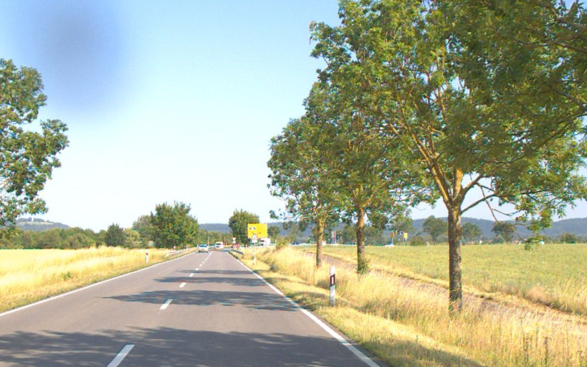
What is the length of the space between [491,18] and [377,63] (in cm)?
1209

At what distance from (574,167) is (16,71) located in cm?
1657

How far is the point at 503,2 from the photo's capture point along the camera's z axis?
7770mm

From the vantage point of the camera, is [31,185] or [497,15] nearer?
[497,15]

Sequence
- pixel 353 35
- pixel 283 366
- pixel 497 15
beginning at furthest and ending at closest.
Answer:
pixel 353 35 > pixel 283 366 > pixel 497 15

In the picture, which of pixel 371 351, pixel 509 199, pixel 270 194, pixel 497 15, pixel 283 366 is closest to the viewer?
pixel 497 15

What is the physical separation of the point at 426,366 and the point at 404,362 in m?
0.82

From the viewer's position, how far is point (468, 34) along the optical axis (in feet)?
28.9

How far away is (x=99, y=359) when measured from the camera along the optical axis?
12318 millimetres

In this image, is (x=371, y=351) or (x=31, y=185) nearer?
(x=371, y=351)

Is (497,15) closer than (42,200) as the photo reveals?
Yes

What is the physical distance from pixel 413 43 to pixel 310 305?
6.72m

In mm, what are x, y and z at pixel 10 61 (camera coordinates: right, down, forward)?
(-8619, -3540, 28408)

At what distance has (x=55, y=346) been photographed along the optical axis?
1389 centimetres

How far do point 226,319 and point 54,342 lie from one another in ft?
18.0

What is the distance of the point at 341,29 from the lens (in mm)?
20445

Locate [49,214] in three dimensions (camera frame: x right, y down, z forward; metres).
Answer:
(-7.13, 0.85, 27.04)

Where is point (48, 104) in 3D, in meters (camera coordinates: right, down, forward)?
(-7.37, -2.25, 28.07)

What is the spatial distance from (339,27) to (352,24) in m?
0.38

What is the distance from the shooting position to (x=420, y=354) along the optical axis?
42.5 ft

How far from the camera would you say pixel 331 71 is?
75.1ft

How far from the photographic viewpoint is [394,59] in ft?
70.3

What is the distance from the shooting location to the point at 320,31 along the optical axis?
21.4 metres
